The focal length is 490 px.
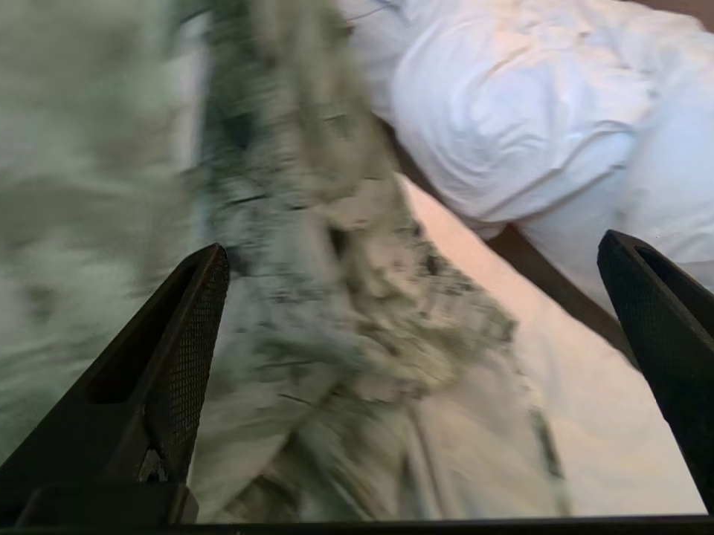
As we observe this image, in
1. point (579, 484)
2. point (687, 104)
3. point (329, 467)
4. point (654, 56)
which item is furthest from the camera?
point (654, 56)

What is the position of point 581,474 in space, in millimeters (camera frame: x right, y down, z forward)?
(146, 134, 302)

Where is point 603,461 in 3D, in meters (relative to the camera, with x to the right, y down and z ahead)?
(0.167, 0.132, 0.315)

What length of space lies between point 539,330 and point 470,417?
133 millimetres

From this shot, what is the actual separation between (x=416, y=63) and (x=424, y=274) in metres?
0.87

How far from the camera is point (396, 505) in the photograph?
0.786 feet

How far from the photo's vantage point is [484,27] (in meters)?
1.01

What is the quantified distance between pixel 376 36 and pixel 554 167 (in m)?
0.72

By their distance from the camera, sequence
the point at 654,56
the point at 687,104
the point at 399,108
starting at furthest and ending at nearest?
the point at 399,108
the point at 654,56
the point at 687,104

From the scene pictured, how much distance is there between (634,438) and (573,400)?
49mm

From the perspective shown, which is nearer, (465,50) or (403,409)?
(403,409)

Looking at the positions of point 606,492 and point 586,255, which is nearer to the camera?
point 606,492

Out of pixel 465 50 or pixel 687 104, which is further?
pixel 465 50

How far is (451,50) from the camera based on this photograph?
1015mm

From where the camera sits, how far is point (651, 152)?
30.05 inches

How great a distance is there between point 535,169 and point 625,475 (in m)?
0.67

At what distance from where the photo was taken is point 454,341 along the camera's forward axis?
34.2 cm

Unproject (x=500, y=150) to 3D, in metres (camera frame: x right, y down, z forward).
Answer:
(0.278, -0.227, 0.921)

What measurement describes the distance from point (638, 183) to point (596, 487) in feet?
2.04

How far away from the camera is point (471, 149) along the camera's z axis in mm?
961

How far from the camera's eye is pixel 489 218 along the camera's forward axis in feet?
3.28

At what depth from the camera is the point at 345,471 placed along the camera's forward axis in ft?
0.79

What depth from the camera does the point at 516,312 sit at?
1.370 feet
